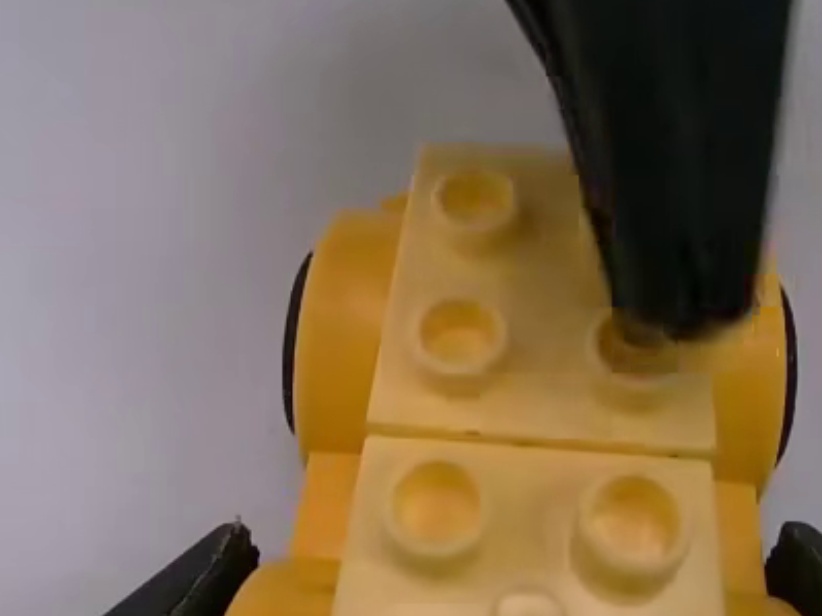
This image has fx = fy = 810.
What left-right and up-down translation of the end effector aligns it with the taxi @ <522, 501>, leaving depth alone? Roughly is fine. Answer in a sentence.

That's 2 mm right and 27 mm up.

